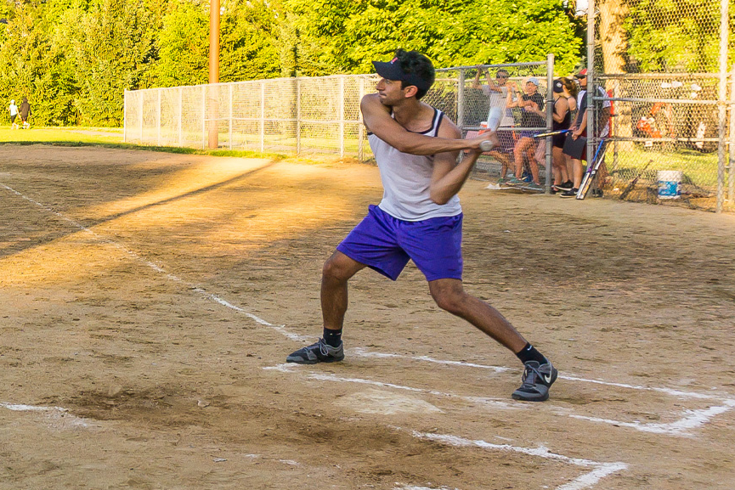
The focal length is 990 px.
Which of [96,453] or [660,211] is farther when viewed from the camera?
[660,211]

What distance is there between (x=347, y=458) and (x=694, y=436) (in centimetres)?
170

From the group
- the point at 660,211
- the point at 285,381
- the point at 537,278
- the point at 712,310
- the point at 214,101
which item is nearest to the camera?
the point at 285,381

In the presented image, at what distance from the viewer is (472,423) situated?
16.1 feet

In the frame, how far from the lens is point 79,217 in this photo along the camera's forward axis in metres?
13.6

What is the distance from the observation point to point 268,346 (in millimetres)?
6475

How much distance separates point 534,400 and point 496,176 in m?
15.7

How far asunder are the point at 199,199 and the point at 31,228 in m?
4.65

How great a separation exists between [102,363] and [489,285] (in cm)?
405

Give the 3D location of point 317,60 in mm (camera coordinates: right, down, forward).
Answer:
(-3039, -11178, 59907)

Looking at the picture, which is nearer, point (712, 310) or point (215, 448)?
point (215, 448)

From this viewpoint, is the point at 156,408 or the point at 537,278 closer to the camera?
the point at 156,408

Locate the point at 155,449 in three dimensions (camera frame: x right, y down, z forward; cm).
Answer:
(-94, 91, 439)

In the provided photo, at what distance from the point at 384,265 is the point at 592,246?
6221 millimetres

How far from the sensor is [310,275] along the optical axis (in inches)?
365

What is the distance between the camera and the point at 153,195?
56.7 ft

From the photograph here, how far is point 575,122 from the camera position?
16.3m

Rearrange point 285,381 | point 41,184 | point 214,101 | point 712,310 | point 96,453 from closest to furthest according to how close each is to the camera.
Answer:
point 96,453, point 285,381, point 712,310, point 41,184, point 214,101

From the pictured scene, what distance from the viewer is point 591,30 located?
16037 millimetres

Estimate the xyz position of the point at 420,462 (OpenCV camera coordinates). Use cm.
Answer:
(23, 95, 431)

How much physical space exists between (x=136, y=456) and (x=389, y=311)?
365 cm

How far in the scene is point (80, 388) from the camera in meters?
5.38

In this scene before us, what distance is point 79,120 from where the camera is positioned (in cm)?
6604
